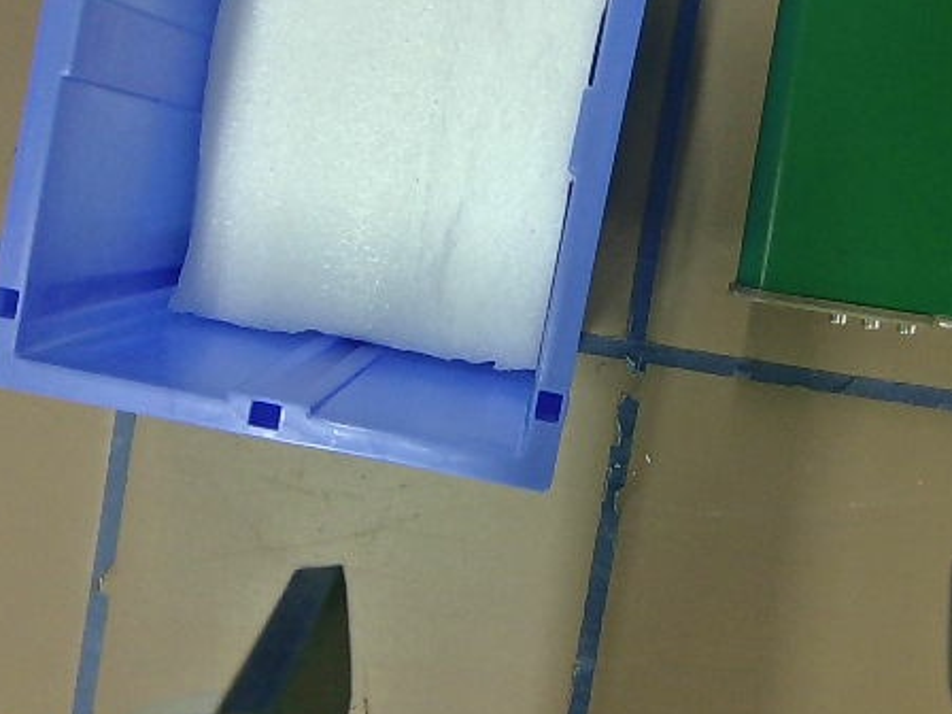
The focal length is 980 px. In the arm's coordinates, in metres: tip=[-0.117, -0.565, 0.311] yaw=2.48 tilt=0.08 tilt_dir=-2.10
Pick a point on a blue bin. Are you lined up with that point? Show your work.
Blue bin: at (83, 330)
Going straight down, the gripper lands at: (598, 332)
Gap right in the image ≈ -0.198 m
Gap up in the image ≈ 0.015 m
Image right, in the arm's axes = (cos(yaw), sin(yaw)) = (cos(2.48), sin(2.48)) = (-0.789, 0.614)
Image up, in the arm's axes = (-sin(yaw), cos(yaw)) = (-0.614, -0.789)
Move = gap right × image right + gap up × image up = -0.198 × (-0.789, 0.614) + 0.015 × (-0.614, -0.789) = (0.147, -0.133) m
New position = tip + move = (-0.117, -0.565) + (0.147, -0.133) = (0.030, -0.698) m
Distance to move = √(0.147² + (-0.133)²) = 0.198 m
Lined up (within 0.02 m)? 0.198 ≥ 0.02, so no
